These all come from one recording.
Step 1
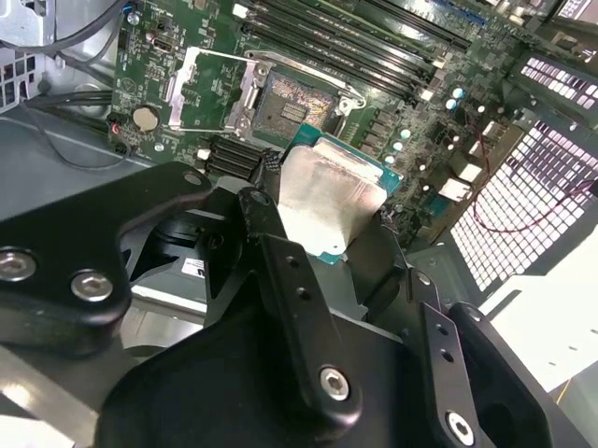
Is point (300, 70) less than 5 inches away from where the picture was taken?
No

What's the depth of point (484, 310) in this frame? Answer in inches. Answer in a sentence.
The estimated depth of point (484, 310) from the camera is 9.7 inches.

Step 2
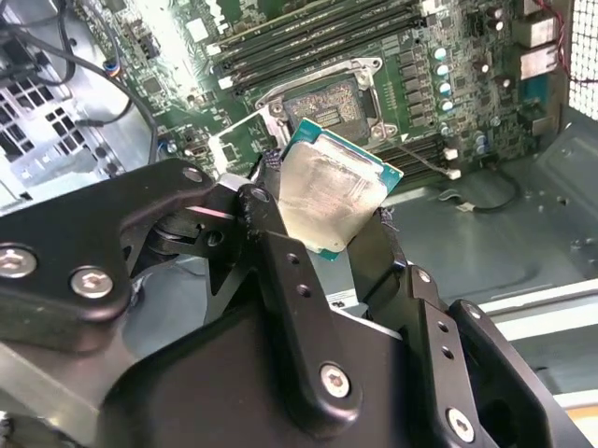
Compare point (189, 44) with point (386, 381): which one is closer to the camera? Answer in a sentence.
Comparing point (189, 44) and point (386, 381), the smaller distance from the camera belongs to point (386, 381).

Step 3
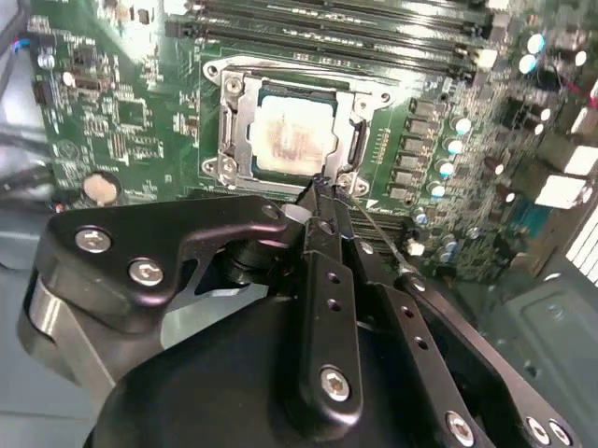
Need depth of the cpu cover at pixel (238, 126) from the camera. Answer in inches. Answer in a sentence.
Looking through the camera, the cpu cover at pixel (238, 126) is about 8.0 inches away.

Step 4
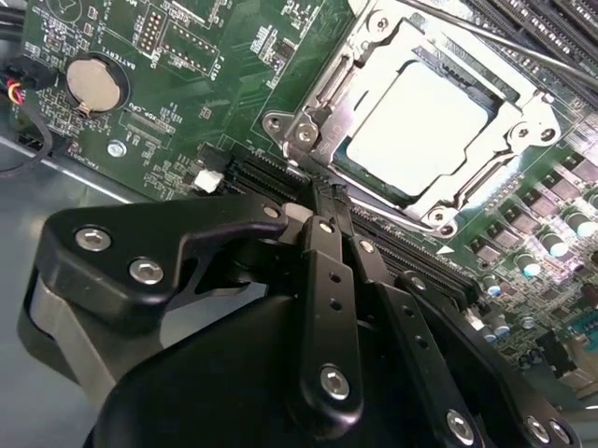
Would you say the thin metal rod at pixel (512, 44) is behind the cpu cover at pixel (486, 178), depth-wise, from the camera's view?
No

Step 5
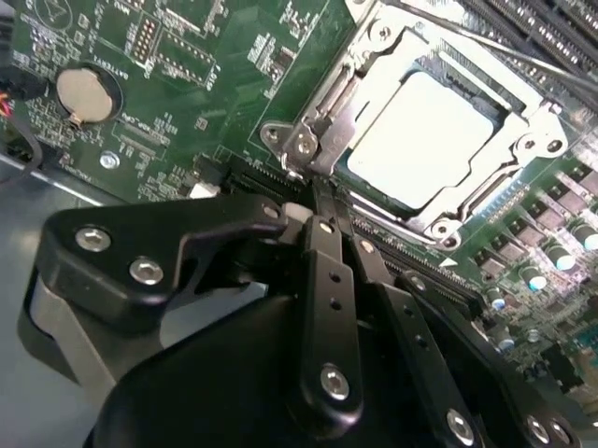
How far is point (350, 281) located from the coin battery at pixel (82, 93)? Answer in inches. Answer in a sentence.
The distance separating point (350, 281) and the coin battery at pixel (82, 93) is roughly 4.6 inches.

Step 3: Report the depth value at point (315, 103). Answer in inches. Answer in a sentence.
Seen from the camera, point (315, 103) lies at a depth of 7.7 inches.

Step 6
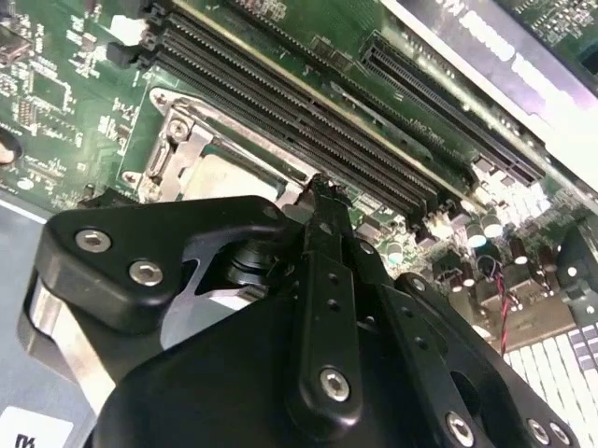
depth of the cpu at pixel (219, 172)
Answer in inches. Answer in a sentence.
From the lens, the cpu at pixel (219, 172) is about 6.8 inches away.

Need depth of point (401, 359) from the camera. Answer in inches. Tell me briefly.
The camera is separated from point (401, 359) by 3.0 inches.

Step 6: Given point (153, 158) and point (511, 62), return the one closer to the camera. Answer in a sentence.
Of point (153, 158) and point (511, 62), the camera is closer to point (511, 62).

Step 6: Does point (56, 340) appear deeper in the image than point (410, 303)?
No

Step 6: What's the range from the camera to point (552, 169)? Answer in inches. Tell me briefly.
The camera is separated from point (552, 169) by 3.0 inches.

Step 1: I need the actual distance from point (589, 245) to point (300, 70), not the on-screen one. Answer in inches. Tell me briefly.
Between point (589, 245) and point (300, 70), the distance is 8.7 inches.

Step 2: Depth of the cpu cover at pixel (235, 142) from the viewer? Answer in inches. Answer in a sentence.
The distance between the camera and the cpu cover at pixel (235, 142) comes out to 12.4 inches.

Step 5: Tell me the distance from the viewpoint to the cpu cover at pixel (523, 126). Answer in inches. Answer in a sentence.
Measured from the camera, the cpu cover at pixel (523, 126) is 5.2 inches away.

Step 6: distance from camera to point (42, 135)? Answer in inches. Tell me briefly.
The z-distance from the camera to point (42, 135) is 7.2 inches.

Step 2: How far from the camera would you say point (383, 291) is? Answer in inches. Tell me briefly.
In camera coordinates, point (383, 291) has a depth of 4.9 inches.

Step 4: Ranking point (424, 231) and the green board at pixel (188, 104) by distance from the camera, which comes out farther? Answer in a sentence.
Between point (424, 231) and the green board at pixel (188, 104), the greater distance from the camera belongs to point (424, 231).

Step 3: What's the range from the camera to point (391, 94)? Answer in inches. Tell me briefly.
Point (391, 94) appears at a camera distance of 7.8 inches.

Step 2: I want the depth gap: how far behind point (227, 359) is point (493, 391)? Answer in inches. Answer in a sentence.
Point (493, 391) sits deeper in the scene than point (227, 359), by 1.2 inches.

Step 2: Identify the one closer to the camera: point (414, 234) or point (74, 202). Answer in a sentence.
Of point (414, 234) and point (74, 202), the camera is closer to point (74, 202).

